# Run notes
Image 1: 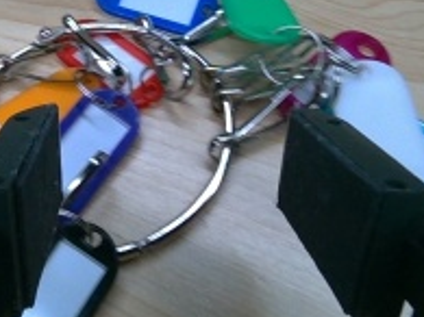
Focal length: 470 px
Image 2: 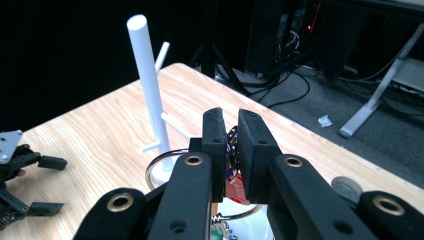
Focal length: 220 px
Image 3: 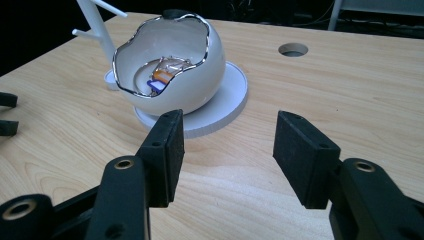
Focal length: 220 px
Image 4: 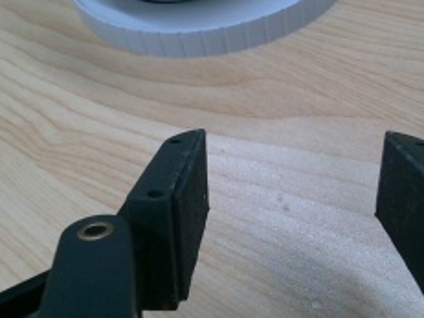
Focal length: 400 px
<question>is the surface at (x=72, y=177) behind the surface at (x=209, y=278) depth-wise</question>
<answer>yes</answer>
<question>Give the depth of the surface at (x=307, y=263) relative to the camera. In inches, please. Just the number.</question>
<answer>5.1</answer>
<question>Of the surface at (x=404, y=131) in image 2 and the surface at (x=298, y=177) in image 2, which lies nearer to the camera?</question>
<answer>surface at (x=298, y=177) in image 2</answer>
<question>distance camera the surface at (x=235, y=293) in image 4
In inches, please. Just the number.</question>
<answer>5.1</answer>
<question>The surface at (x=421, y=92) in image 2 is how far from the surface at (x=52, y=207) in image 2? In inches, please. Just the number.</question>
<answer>85.3</answer>
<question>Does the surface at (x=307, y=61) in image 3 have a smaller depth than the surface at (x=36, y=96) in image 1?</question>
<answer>no</answer>
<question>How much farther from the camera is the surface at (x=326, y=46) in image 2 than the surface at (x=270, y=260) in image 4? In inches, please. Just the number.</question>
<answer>58.2</answer>
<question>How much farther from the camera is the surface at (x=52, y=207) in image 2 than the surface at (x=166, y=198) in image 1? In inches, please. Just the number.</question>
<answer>7.0</answer>
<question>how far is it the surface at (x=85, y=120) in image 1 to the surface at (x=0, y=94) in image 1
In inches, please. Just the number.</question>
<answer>1.5</answer>
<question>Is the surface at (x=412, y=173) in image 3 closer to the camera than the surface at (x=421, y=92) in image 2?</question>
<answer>yes</answer>
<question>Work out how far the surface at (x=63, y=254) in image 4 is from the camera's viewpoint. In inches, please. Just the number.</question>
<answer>2.6</answer>
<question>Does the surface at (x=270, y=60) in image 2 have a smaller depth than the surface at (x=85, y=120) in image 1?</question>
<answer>no</answer>
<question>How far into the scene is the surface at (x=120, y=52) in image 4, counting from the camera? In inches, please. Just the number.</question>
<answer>8.3</answer>
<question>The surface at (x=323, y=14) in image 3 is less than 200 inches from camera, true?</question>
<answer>yes</answer>
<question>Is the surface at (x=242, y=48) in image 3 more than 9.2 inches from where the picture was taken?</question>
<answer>yes</answer>
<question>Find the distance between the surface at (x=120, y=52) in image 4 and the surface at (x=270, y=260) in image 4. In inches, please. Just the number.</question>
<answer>5.3</answer>
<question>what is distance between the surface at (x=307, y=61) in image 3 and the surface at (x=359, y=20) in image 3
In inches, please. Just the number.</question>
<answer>73.2</answer>
